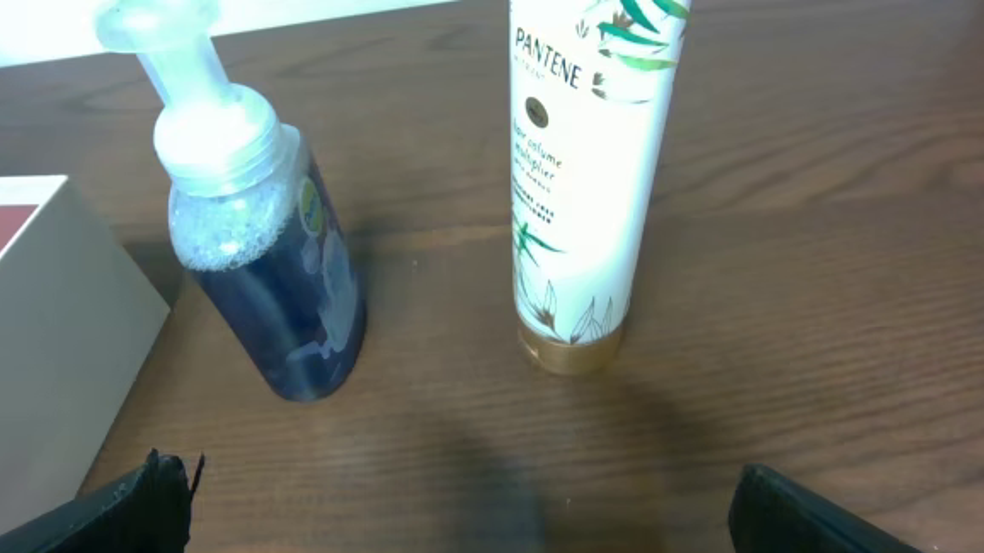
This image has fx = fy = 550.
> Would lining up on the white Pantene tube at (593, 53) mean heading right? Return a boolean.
True
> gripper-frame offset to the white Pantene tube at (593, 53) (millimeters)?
Go 34 millimeters right, 71 millimeters up and 81 millimeters forward.
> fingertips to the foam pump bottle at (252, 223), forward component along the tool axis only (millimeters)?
Roughly 111 millimeters ahead of the tips.
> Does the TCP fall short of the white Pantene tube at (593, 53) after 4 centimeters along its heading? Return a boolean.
True
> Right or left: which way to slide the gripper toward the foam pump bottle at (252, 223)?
Left, no doubt.
